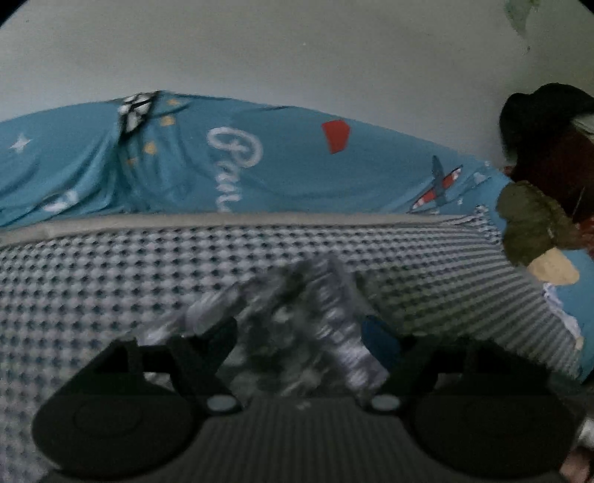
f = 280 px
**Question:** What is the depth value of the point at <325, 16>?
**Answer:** 36.2cm

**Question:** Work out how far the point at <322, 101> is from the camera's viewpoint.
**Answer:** 47.2cm

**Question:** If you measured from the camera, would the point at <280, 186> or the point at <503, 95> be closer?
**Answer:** the point at <280, 186>

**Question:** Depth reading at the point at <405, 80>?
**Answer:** 50.0cm

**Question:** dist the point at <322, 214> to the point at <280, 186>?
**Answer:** 9.4cm

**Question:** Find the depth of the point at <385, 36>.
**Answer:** 41.8cm

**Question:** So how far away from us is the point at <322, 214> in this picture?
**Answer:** 48.5cm

